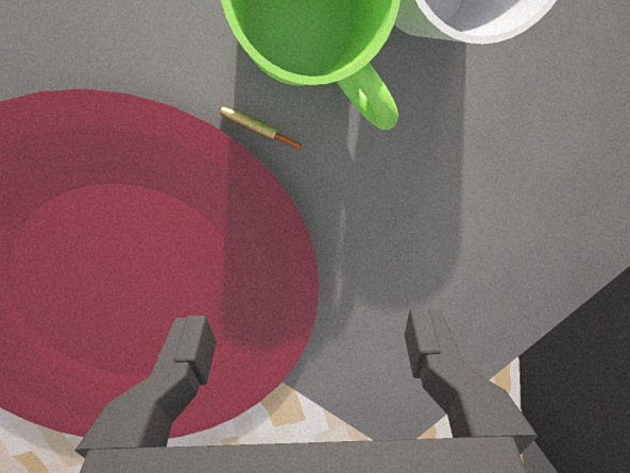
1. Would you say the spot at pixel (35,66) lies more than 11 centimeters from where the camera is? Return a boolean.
True
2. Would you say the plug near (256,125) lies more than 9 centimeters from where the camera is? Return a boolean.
True
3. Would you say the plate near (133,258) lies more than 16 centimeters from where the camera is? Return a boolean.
True
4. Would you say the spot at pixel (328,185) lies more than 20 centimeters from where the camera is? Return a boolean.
True
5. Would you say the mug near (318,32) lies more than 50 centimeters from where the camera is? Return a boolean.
False
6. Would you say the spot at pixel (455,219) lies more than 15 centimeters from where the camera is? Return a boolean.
True
